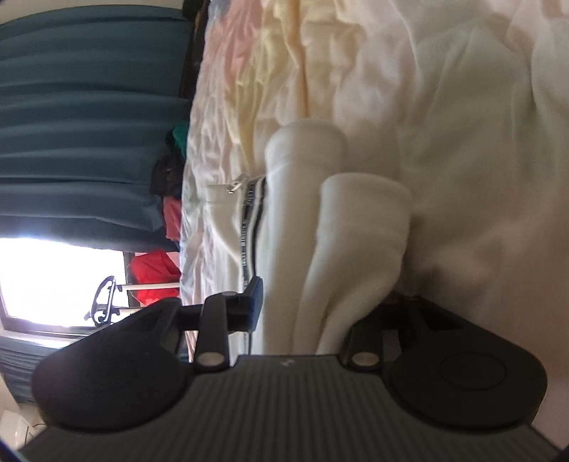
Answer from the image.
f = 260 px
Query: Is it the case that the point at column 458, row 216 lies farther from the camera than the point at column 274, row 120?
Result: no
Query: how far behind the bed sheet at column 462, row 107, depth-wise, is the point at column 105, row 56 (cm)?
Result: 101.9
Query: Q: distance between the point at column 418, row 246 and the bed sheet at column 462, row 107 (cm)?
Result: 6.6
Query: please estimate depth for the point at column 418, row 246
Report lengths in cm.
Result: 11.0
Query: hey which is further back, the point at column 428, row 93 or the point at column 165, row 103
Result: point at column 165, row 103
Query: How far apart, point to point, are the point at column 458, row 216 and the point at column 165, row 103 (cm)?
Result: 166.5
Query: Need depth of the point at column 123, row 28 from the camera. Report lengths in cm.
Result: 110.8
